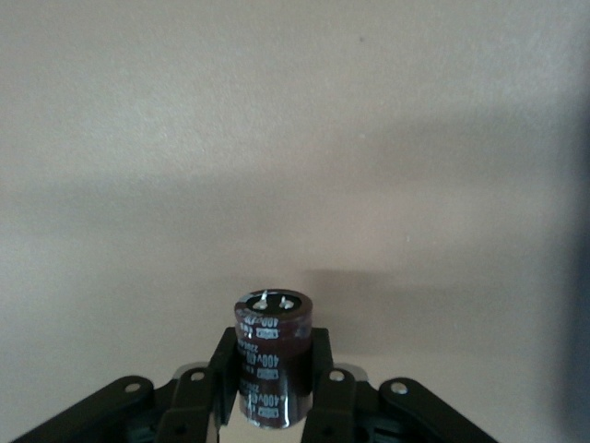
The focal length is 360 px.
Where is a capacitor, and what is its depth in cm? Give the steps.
Location: (269, 355)
Endpoints: (241, 359), (311, 359)
Size in pixels = 311 - 241 = 70 px
Real size ≈ 2.5 cm
Distance from the camera = focal length × real size / size in pixels = 360 × 2.5 / 70 = 12.9 cm
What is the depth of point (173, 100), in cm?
17.0
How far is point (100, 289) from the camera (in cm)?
20.5
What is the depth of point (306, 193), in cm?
17.1
